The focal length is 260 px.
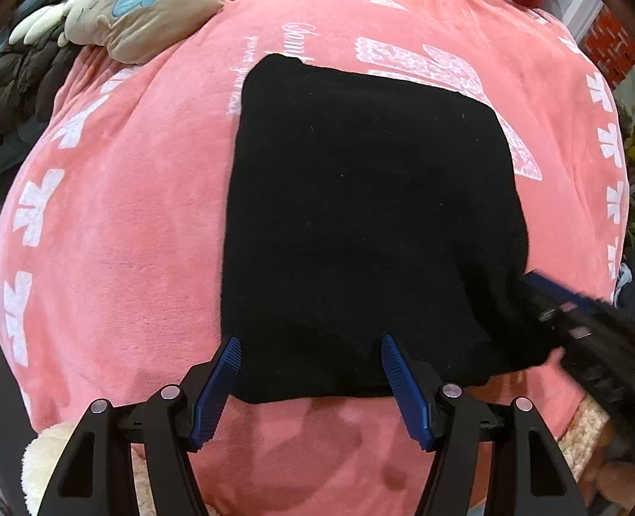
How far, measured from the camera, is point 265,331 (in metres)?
0.123

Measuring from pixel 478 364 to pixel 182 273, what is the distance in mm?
199

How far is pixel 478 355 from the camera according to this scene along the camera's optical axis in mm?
125

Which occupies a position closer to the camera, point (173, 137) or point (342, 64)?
point (173, 137)

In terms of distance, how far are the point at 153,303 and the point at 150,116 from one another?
219 millimetres

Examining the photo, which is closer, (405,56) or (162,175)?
(162,175)

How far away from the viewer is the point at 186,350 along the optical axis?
0.153m

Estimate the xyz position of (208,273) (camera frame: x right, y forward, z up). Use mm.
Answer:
(-73, 167, -10)

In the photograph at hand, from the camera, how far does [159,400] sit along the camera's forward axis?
62 mm

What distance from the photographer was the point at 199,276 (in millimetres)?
166

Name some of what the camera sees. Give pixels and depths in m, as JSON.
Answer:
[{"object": "big pink blanket", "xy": [118, 241], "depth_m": 0.176}]

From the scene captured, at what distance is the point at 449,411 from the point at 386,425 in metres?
0.107

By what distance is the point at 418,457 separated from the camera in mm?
140

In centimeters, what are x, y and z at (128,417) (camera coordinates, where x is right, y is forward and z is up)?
(-6.1, 5.7, -5.0)

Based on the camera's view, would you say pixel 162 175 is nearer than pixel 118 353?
No

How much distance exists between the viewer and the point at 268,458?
13.7 centimetres

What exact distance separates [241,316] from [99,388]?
0.519ft

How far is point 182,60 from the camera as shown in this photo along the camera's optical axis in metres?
0.272
